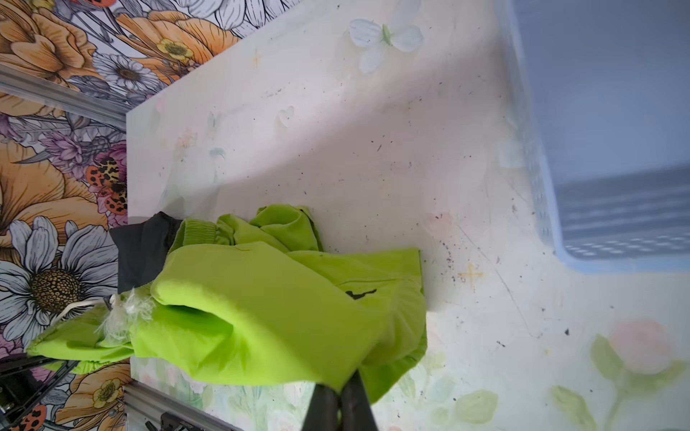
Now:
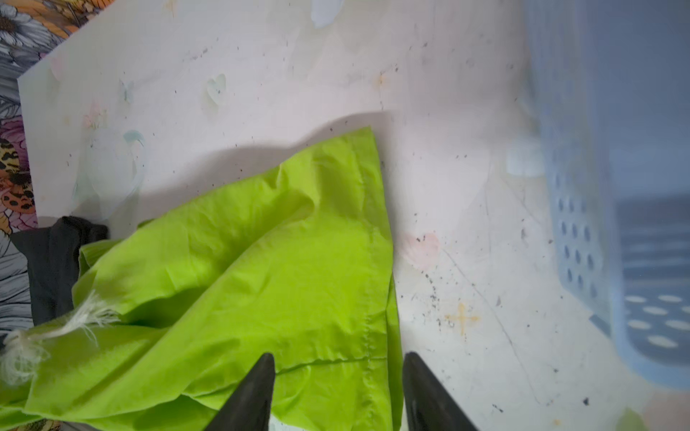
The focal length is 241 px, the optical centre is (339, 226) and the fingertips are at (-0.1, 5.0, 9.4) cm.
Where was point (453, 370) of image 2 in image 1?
[465, 316]
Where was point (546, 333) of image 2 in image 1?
[534, 281]
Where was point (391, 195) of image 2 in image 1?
[417, 186]
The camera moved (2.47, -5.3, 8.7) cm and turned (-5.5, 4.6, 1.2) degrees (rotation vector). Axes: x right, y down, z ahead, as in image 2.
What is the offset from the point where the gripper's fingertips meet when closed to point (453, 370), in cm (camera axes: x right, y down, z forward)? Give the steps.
Same point in image 1: (465, 316)
Lens distortion: small
With the camera's turn undone = (465, 316) rotated by (5.5, -4.6, -1.2) degrees = (440, 285)
Disparity in y = 285 - 370 = -85 px
Pixels from centre = 285 - 226 = 59 px
Depth = (focal length * move down - pixels from centre * move ahead) / disparity = (241 * (-5.3) - 59 * 8.7) / (-85) = (-1277.3 - 513.3) / (-85) = -1790.6 / (-85) = 21.1 cm
Right of the camera ~ 10.0 cm
Down from the camera ~ 11.8 cm
Offset = (right, down, depth) - fingertips = (10.0, 11.8, 21.1) - (-0.1, 5.0, 9.4) = (10.1, 6.8, 11.7) cm
Would the fingertips close on that exact spot? no
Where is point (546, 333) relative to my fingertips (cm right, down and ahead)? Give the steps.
Same point in image 1: (534, 281)
Lens distortion: small
With the camera's turn undone = (534, 281) rotated by (5.5, -4.6, -1.2) degrees = (502, 251)
Disparity in y = 251 - 333 = -82 px
Pixels from centre = 251 - 226 = 25 px
Depth = (focal length * move down - pixels from centre * move ahead) / disparity = (241 * (-5.3) - 25 * 8.7) / (-82) = (-1277.3 - 217.5) / (-82) = -1494.8 / (-82) = 18.2 cm
Right of the camera ~ 15.7 cm
Down from the camera ~ 7.5 cm
Offset = (right, down, depth) - fingertips = (15.7, 7.5, 18.2) - (-0.1, 5.0, 9.4) = (15.8, 2.5, 8.8) cm
Would the fingertips close on that exact spot? no
